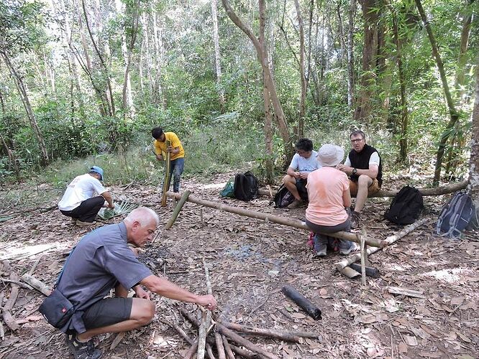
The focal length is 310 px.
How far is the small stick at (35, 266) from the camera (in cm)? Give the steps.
Opposite edges: (42, 254), (29, 274)
Actual size ≈ 32.8 cm
Apparent size = √((42 − 29)² + (274 − 254)²) = 24 px
Depth = focal length × actual size ÷ apparent size = 310 × 32.8 ÷ 24 = 423.7 cm
